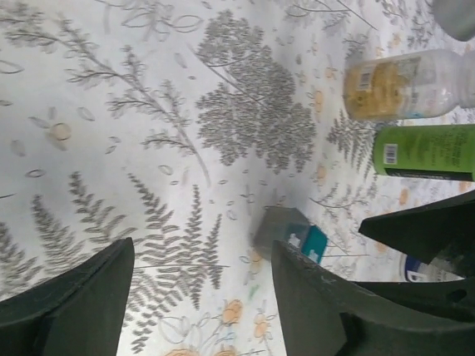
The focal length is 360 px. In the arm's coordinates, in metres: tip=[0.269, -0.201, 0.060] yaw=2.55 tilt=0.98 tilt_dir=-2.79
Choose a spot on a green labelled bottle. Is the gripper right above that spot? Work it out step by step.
Green labelled bottle: at (470, 153)
Going straight down, the gripper lands at: (136, 229)
Gap right in the picture ≈ 0.263 m
Gap up in the picture ≈ 0.041 m
Picture right, in the arm's axes = (cos(yaw), sin(yaw)) = (cos(2.55), sin(2.55)) = (-0.830, 0.558)
Picture up, in the arm's axes = (-sin(yaw), cos(yaw)) = (-0.558, -0.830)
Move = gap right × picture right + gap up × picture up = 0.263 × (-0.830, 0.558) + 0.041 × (-0.558, -0.830) = (-0.241, 0.113) m
Target = tip + move = (0.269, -0.201) + (-0.241, 0.113) = (0.028, -0.088) m
Distance to move = √((-0.241)² + 0.113²) = 0.266 m
Lined up (within 0.02 m)? 0.266 ≥ 0.02, so no
